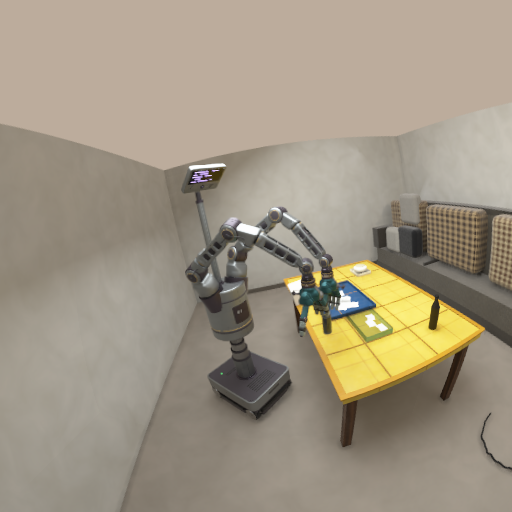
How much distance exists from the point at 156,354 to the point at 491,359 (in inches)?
145.30

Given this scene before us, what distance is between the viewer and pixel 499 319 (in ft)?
4.755

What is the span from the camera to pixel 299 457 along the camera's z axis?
1.226 metres

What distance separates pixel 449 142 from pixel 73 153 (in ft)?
16.426

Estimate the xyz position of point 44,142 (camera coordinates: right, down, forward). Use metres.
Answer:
(-1.570, -0.843, 1.053)

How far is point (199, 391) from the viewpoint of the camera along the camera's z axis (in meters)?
2.128

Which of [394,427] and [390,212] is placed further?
[390,212]

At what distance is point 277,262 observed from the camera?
4437mm

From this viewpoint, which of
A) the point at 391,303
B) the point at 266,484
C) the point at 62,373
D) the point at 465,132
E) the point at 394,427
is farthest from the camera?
the point at 465,132

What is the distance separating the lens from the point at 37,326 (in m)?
0.898

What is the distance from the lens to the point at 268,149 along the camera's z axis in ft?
12.889

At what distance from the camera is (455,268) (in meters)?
2.494

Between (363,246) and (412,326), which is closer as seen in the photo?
(412,326)

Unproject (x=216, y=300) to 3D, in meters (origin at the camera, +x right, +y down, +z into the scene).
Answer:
(-0.274, 0.308, 1.568)

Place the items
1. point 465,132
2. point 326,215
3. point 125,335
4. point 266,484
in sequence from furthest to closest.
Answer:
point 326,215 > point 465,132 > point 125,335 > point 266,484

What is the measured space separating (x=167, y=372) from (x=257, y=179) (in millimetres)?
3433

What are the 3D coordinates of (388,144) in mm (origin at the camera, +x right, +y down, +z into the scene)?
(2811, -2366, 3958)

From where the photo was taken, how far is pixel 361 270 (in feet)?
7.941

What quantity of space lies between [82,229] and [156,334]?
1534 millimetres

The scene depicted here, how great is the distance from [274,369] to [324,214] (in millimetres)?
3171

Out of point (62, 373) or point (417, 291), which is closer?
point (62, 373)

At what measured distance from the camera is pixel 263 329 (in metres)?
3.160

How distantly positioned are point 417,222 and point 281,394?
3323 millimetres
